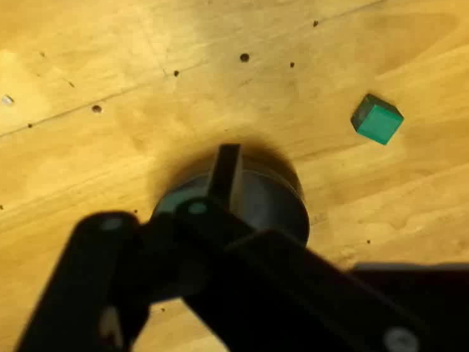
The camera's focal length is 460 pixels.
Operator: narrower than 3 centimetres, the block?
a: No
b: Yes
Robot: a: No
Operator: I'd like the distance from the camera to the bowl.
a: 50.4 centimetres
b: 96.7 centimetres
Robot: a: 50.4 centimetres
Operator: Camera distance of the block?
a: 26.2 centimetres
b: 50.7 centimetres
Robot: b: 50.7 centimetres
